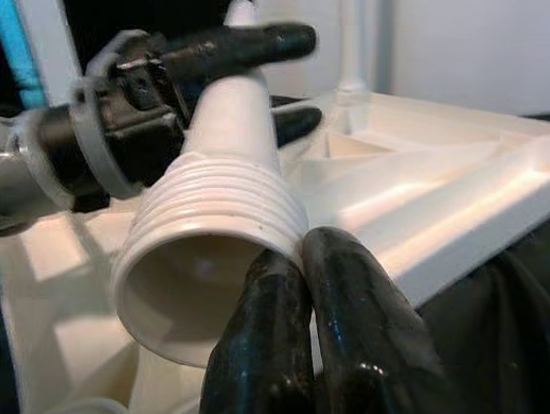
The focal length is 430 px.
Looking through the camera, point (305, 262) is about 0.085 metres away.
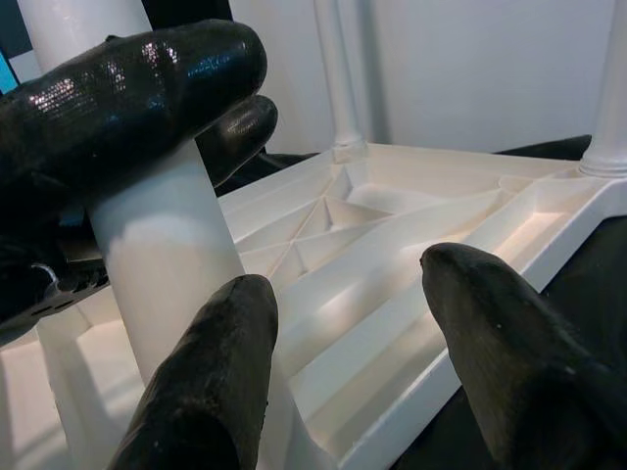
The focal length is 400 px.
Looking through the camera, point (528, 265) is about 0.248 metres away.
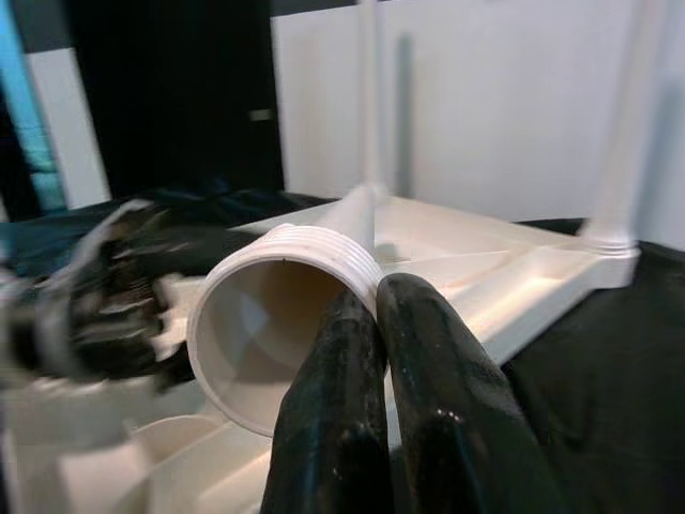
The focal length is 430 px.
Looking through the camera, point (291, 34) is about 0.822 metres away.
